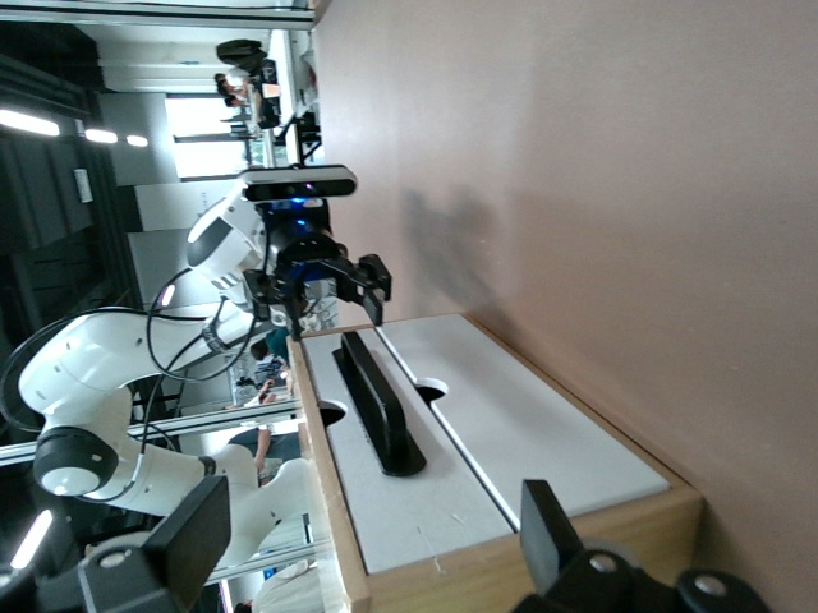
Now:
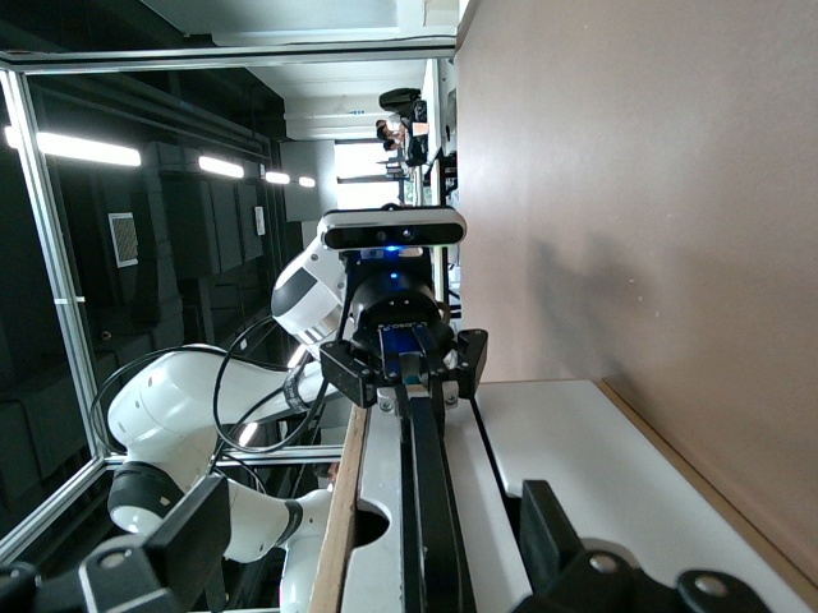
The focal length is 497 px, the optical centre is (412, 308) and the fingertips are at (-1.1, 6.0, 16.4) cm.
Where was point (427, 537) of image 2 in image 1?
[383, 398]
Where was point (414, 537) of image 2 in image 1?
[373, 401]
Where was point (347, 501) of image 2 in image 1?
[312, 402]
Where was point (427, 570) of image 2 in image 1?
[387, 414]
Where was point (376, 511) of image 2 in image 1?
[333, 407]
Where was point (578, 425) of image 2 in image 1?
[453, 341]
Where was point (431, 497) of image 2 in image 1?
[378, 381]
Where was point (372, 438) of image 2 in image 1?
[315, 364]
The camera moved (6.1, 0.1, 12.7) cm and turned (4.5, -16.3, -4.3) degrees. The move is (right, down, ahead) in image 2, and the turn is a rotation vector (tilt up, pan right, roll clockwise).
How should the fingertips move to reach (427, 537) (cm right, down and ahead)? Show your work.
Match in image 1: (383, 398)
Lens distortion: small
With the camera's turn undone = (383, 398) rotated by (-4.5, 16.3, 4.3) degrees = (518, 445)
Shift in y = 445 - 537 = -92 px
Pixels from centre = 445 - 308 = 137 px
Depth = (focal length · move down - pixels from centre · move ahead) / shift = (497 · 0.1 - 137 · 12.7) / (-92) = (49.7 - 1739.9) / (-92) = -1690.2 / (-92) = 18.4 cm
Right of the camera = (x - centre x) · depth / focal length = (427 - 412) · 18.4 / 497 = 0.6 cm
Down from the camera = (y - centre y) · depth / focal length = (537 - 308) · 18.4 / 497 = 8.5 cm
Offset = (right, down, depth) - fingertips = (0.6, 8.5, 18.4) - (-1.1, 6.0, 16.4) = (1.7, 2.5, 2.0) cm
If I closed now, would that point be between the fingertips? no
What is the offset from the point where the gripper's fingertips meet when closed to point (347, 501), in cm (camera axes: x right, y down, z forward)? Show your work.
Match in image 1: (312, 402)
Lens distortion: small
With the camera's turn undone = (312, 402) rotated by (-4.5, 16.3, 4.3) degrees = (446, 439)
Shift in x = 446 - 347 = 99 px
Pixels from centre = 446 - 412 = 34 px
Depth = (focal length · move right - pixels from centre · move ahead) / shift = (497 · 6.1 - 34 · 12.7) / 99 = (3031.7 - 431.8) / 99 = 2599.9 / 99 = 26.3 cm
Right of the camera = (x - centre x) · depth / focal length = (347 - 412) · 26.3 / 497 = -3.4 cm
Down from the camera = (y - centre y) · depth / focal length = (501 - 308) · 26.3 / 497 = 10.2 cm
Offset = (right, down, depth) - fingertips = (-3.4, 10.2, 26.3) - (-1.1, 6.0, 16.4) = (-2.3, 4.2, 9.9) cm
If I closed now, would that point be between the fingertips? no
